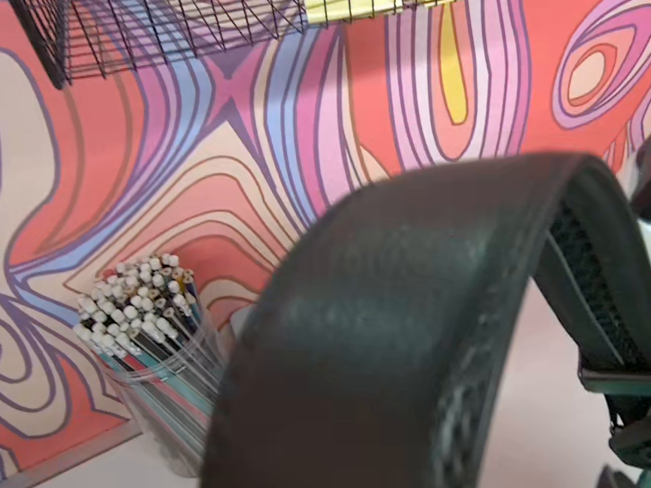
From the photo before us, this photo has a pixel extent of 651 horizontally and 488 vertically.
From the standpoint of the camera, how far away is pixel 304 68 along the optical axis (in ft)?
1.54

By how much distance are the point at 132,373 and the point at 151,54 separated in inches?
8.97

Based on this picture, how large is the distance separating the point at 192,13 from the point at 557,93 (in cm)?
42.1

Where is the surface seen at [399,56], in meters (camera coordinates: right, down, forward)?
(0.077, -0.176, 0.492)

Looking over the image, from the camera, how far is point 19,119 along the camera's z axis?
420 millimetres

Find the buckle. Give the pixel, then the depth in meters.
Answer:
(635, 379), 0.163 meters

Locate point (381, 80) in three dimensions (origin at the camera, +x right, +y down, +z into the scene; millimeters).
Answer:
(60, -154, 500)

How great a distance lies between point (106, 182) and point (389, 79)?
0.27 meters

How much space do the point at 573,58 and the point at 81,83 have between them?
507 mm

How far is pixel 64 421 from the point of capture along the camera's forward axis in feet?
1.85

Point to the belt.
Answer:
(370,319)

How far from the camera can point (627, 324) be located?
14.0 cm

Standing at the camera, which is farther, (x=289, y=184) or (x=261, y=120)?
(x=289, y=184)

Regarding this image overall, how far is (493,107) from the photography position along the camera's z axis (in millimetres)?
559

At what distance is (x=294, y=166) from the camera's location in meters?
0.52

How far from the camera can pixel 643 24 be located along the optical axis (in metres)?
0.56

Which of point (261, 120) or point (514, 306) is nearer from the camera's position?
point (514, 306)

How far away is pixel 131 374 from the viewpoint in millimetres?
416

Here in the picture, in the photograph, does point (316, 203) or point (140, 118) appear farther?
point (316, 203)
